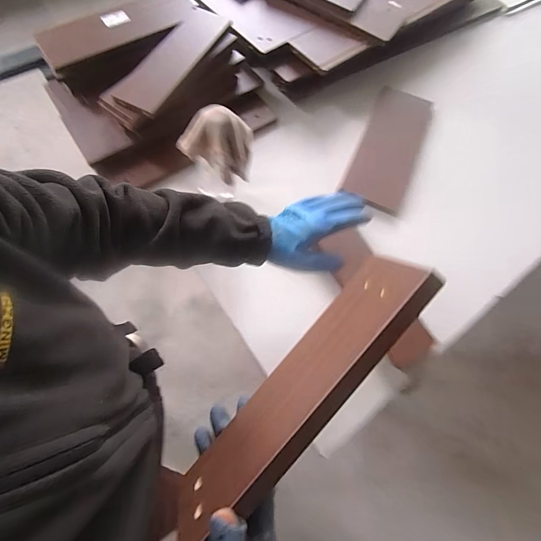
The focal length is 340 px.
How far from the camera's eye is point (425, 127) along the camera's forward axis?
3.146 feet

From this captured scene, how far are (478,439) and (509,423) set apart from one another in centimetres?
25.4

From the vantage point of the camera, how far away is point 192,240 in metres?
0.433

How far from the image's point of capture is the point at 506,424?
1631 millimetres

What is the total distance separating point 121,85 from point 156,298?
3.592ft

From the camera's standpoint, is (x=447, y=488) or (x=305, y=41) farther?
(x=447, y=488)

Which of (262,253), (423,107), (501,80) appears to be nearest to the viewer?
(262,253)

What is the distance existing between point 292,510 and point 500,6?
6.712ft

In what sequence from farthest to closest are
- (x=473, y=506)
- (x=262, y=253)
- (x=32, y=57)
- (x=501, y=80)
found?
1. (x=473, y=506)
2. (x=501, y=80)
3. (x=32, y=57)
4. (x=262, y=253)

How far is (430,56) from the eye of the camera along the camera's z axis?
1048mm

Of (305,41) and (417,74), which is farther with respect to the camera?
(417,74)

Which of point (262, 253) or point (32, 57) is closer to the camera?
point (262, 253)

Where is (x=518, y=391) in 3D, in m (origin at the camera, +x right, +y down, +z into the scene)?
(1.048, 0.496, 1.708)

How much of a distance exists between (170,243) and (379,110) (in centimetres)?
79.8

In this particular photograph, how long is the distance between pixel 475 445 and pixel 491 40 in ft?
4.791

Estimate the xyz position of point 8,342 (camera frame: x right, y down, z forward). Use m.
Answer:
(-0.171, 0.045, 0.208)

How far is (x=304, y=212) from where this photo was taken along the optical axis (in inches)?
18.89

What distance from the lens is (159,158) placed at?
78.8 centimetres

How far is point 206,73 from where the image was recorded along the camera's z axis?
2.435 ft

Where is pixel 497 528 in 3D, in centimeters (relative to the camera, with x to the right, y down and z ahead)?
(77.2, 88.0, 144.7)

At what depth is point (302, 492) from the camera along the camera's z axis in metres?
1.497

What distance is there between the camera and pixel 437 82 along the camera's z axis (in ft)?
3.353

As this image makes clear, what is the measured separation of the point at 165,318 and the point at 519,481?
1.506 meters
